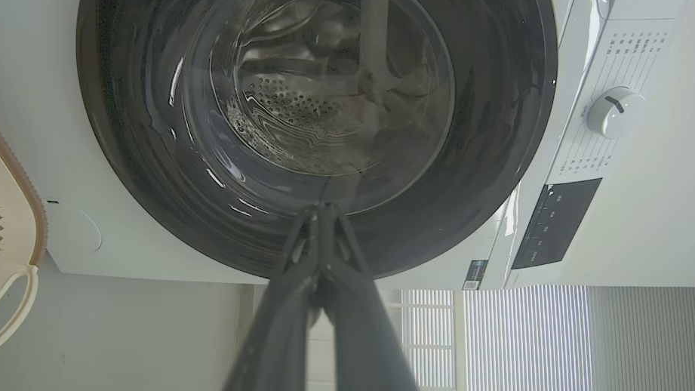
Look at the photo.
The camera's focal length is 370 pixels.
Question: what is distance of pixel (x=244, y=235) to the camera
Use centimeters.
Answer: 49.5 centimeters or so.

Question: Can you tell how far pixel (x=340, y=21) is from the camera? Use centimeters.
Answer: I'd say 40.9 centimeters.

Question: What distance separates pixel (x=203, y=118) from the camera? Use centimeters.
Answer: 45.0 centimeters or so.

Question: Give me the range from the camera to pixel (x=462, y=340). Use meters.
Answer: 1.974 meters from the camera.

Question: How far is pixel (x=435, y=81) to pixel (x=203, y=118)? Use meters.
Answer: I'd say 0.280 meters.

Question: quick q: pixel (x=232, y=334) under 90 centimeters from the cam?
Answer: no

